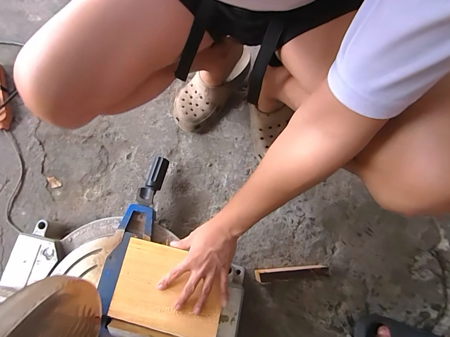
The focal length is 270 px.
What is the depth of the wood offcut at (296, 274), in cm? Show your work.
Endpoints: (254, 276), (329, 271)
True size ≈ 16.0 cm
Size in the image = sqrt((329 - 254)^2 + (276 - 271)^2) = 75 px
Distance = focal length * true size / size in the image = 270 * 16.0 / 75 = 57.6 cm
